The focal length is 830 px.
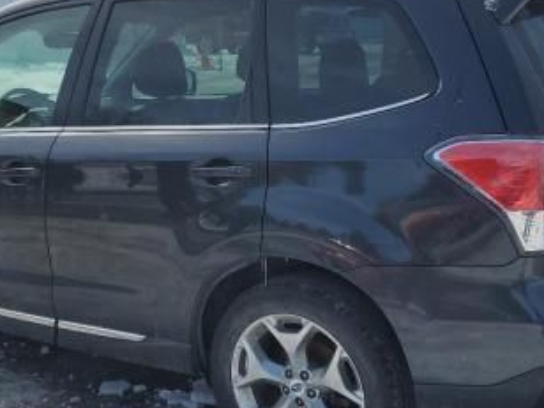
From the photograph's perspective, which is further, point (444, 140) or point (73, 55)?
point (73, 55)

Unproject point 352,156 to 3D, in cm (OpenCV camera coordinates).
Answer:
(26, -16, 279)

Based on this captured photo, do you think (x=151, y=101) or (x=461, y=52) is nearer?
(x=461, y=52)

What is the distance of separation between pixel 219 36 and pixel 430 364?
1.45 meters

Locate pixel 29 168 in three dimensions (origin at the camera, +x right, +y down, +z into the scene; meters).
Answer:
(-1.04, -0.15, 3.50)

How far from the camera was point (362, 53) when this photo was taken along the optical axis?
2.90 m

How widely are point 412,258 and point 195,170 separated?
87 centimetres

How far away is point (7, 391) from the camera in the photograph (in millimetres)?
3853

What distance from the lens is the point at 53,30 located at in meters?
3.64

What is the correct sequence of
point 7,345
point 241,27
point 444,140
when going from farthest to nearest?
point 7,345 → point 241,27 → point 444,140

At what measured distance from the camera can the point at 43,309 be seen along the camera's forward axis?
11.9ft

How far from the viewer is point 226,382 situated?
315cm

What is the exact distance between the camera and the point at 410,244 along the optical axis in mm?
2703

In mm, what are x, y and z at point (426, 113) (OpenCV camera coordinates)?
(491, -287, 2719)

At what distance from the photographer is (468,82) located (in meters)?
2.69

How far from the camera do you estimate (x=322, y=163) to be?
2.83 m

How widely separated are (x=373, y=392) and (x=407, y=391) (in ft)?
0.40

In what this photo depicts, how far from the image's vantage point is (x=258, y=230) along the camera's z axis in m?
2.95

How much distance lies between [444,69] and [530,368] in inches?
38.3

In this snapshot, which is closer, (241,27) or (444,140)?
(444,140)

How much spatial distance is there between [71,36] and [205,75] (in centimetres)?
73

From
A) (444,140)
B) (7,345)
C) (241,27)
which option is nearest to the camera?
(444,140)

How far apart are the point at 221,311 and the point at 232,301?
9 cm
